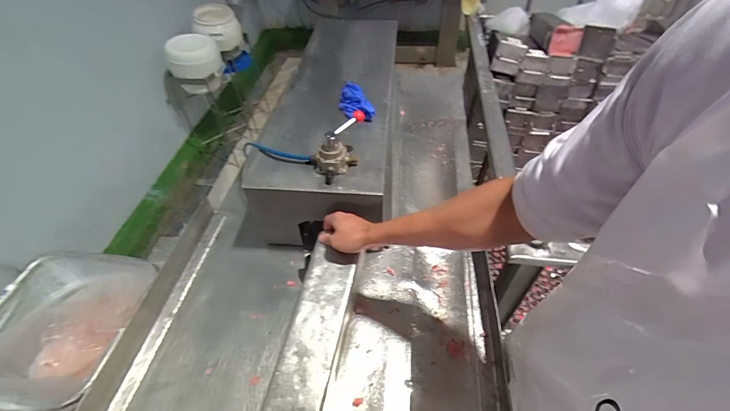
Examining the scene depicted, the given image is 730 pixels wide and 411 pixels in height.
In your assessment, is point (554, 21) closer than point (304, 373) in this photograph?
No

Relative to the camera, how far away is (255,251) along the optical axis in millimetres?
879

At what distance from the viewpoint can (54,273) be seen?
0.808m

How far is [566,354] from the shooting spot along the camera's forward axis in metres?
0.422

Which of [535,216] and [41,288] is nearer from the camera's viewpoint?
[535,216]

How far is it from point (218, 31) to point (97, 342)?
6.744ft

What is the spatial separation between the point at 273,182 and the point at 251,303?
276 millimetres

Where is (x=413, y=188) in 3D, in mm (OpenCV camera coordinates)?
(143, -50, 1016)

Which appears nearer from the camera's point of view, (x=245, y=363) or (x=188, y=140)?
(x=245, y=363)

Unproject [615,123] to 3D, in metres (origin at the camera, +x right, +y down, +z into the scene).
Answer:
(0.220, -0.072, 0.303)

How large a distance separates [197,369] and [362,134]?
610 mm

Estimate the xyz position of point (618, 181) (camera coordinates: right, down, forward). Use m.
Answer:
(0.236, -0.022, 0.321)

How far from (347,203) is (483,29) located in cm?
159.4

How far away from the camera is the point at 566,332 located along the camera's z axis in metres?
0.445

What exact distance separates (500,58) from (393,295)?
1.128 metres

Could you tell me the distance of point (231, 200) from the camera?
41.43 inches

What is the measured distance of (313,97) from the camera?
1039mm

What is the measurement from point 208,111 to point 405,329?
2.278 meters

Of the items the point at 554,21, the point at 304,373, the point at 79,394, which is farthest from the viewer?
the point at 554,21

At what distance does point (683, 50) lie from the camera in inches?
9.39

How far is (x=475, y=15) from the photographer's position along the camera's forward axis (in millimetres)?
1819

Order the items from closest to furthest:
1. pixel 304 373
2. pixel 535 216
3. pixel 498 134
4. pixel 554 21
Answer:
pixel 535 216, pixel 304 373, pixel 498 134, pixel 554 21

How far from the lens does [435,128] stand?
1.218 m
